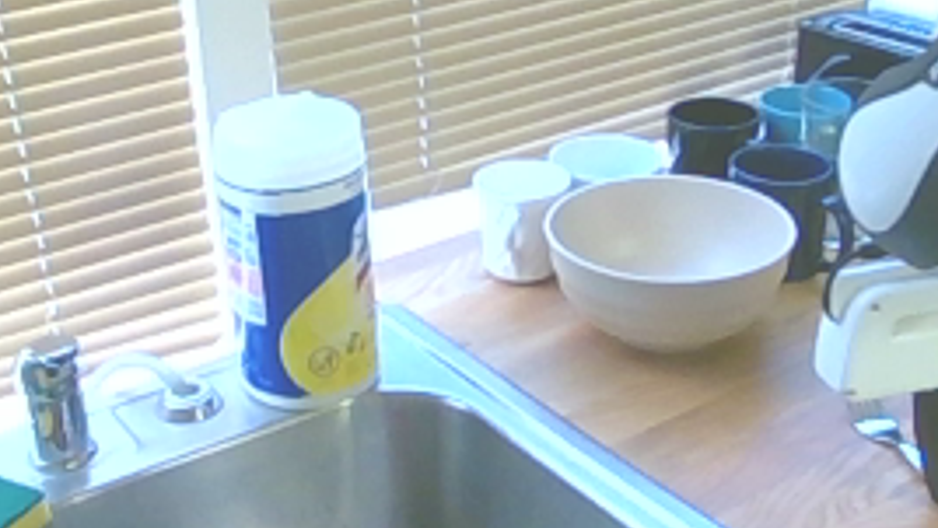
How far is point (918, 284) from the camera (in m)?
0.80
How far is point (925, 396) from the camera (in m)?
0.84
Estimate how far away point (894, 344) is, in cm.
80.8
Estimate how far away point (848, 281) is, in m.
0.80
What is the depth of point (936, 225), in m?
0.65
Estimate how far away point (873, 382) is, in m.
0.81
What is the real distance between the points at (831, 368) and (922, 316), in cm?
6.0
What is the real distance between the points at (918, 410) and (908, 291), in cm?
10.2
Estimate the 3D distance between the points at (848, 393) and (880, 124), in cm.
21.2
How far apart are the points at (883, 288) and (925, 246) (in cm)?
13.7
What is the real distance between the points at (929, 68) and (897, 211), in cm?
7.1
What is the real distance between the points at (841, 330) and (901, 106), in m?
0.19
